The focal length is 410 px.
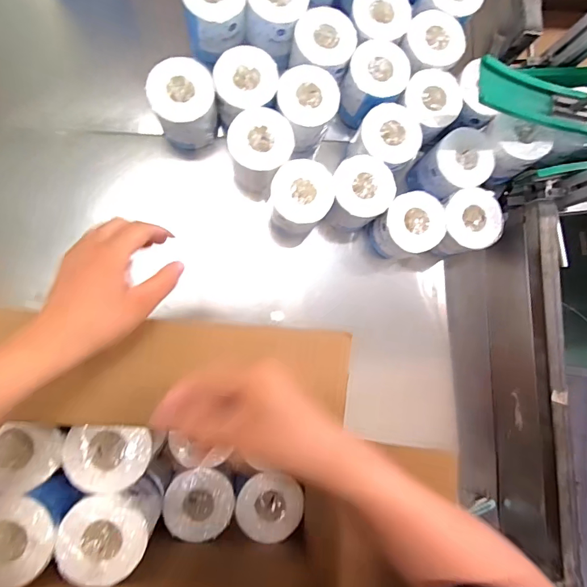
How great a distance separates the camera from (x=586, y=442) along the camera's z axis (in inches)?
39.49

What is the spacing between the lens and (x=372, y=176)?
64.6 cm

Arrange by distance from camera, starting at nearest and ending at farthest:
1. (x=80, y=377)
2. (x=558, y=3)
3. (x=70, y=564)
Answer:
(x=80, y=377) < (x=70, y=564) < (x=558, y=3)

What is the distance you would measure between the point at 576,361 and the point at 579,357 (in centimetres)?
2.7

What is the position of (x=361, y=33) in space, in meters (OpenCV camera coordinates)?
(0.112, -0.428, 0.668)

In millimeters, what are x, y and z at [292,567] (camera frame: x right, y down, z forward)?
(-2, 376, 557)

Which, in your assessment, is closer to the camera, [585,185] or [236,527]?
[236,527]

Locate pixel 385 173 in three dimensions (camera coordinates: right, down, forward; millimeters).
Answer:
(147, -191, 647)

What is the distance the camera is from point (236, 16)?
0.657 metres

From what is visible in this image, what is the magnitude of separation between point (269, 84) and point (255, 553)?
2.296 ft

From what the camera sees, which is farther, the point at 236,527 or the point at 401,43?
the point at 401,43

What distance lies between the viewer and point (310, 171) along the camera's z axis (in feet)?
2.087

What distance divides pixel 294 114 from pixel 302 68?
7.3cm

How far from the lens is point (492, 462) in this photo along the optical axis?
2.614 ft

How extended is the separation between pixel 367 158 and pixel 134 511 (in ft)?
1.912

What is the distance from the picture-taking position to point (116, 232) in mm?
332

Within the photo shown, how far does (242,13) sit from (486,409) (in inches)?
33.06

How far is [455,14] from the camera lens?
68.2 centimetres

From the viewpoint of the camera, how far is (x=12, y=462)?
45.6 centimetres

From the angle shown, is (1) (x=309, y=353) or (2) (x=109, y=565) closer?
(1) (x=309, y=353)

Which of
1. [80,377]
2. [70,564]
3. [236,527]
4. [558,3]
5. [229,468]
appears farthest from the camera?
[558,3]

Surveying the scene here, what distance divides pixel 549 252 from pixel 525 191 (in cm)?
21.4

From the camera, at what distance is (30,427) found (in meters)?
0.459
